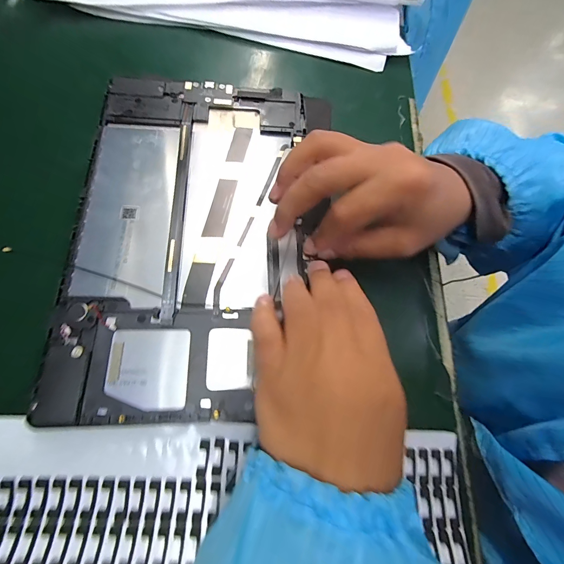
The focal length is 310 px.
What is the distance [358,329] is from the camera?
146mm

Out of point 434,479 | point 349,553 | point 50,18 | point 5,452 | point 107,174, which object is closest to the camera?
point 349,553

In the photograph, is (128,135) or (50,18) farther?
(50,18)

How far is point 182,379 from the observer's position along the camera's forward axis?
0.168 m

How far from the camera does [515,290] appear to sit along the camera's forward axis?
197 mm

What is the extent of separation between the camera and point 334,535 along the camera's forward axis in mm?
112

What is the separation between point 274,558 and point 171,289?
0.132 m

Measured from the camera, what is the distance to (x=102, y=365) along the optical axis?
16.4 cm

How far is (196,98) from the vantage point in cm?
23.5

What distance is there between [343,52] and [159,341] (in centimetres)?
31.5

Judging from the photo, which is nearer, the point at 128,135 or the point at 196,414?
the point at 196,414

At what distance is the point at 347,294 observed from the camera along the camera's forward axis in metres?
0.165

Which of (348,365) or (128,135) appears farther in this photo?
(128,135)

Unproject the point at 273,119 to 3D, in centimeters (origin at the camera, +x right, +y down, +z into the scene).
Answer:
(-0.6, -12.3, 23.6)

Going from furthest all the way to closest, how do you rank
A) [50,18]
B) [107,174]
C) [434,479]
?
[50,18] > [107,174] > [434,479]

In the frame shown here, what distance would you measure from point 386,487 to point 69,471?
0.160 meters

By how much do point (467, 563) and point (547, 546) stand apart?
1.78 inches

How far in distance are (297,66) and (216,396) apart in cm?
30.4

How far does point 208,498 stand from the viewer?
6.64 inches

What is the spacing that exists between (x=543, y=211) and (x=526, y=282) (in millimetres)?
58

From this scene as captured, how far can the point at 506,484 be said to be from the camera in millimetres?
168

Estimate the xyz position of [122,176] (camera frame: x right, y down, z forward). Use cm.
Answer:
(-10.7, -7.1, 20.9)

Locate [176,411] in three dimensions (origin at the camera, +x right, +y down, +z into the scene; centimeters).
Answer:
(-5.5, 6.7, 16.1)
